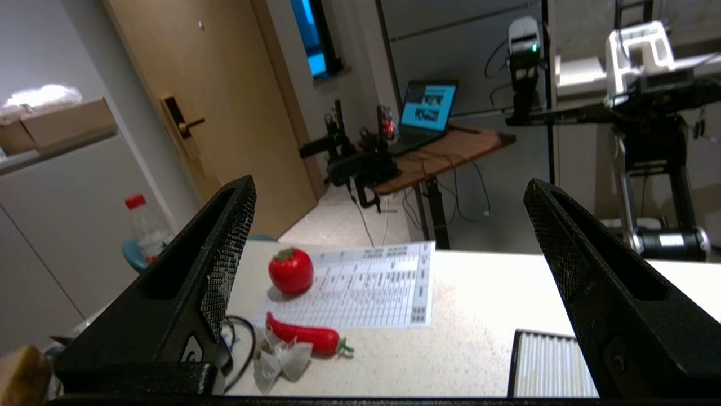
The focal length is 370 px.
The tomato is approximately 7.2 centimeters in width.
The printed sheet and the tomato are 13.1 centimeters apart.
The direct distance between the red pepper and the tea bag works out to 4.3 centimeters.
